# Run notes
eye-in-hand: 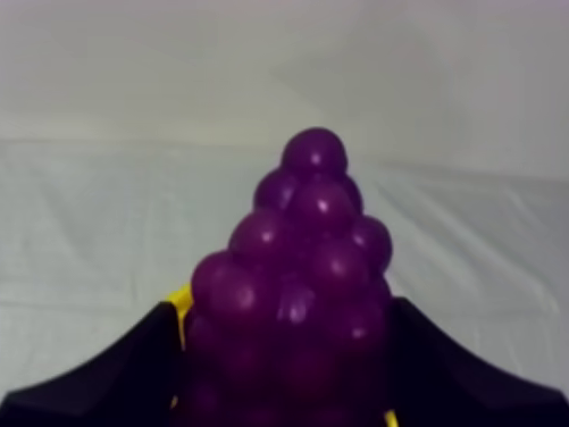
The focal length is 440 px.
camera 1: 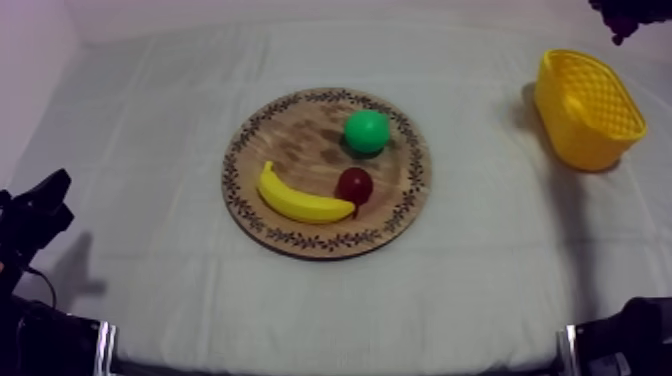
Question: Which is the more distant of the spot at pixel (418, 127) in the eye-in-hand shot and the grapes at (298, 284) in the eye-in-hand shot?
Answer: the spot at pixel (418, 127) in the eye-in-hand shot

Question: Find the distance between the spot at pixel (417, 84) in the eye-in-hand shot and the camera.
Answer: 453 millimetres

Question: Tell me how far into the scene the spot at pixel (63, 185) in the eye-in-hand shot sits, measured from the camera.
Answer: 439 millimetres

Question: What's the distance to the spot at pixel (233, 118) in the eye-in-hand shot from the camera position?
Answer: 475 millimetres

